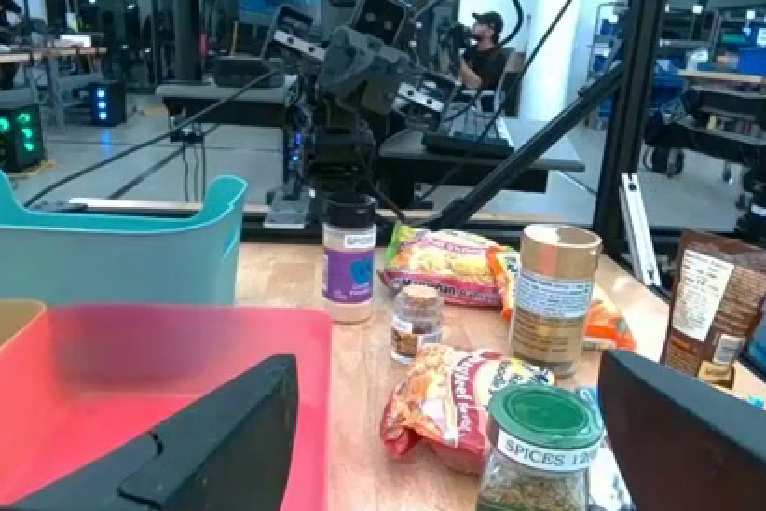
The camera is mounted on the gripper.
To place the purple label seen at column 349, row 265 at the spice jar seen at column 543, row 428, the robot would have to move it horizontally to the right in the image.
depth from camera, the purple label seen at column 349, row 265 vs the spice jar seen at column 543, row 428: farther
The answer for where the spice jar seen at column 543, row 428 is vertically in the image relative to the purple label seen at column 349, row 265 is down.
